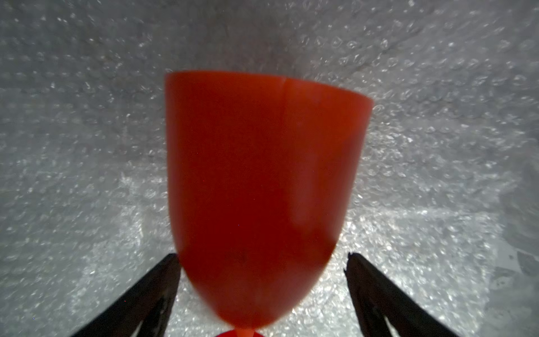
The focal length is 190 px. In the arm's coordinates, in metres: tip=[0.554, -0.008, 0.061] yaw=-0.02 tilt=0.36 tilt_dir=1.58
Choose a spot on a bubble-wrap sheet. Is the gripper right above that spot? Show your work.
Bubble-wrap sheet: at (442, 219)
Going straight down, the gripper lands at: (266, 226)
Error right in the picture ≈ 0.127 m
Error up in the picture ≈ 0.007 m
Picture right, in the arm's axes = (cos(yaw), sin(yaw)) = (cos(-0.02), sin(-0.02)) = (1.000, -0.020)
Picture up, in the arm's axes = (-sin(yaw), cos(yaw)) = (0.020, 1.000)
Move = error right × picture right + error up × picture up = 0.127 × (1.000, -0.020) + 0.007 × (0.020, 1.000) = (0.127, 0.004) m
Goal = tip + move = (0.554, -0.008) + (0.127, 0.004) = (0.681, -0.004) m
Length of the move = √(0.127² + 0.004²) = 0.127 m
Lined up (within 0.02 m)? 0.127 ≥ 0.02, so no
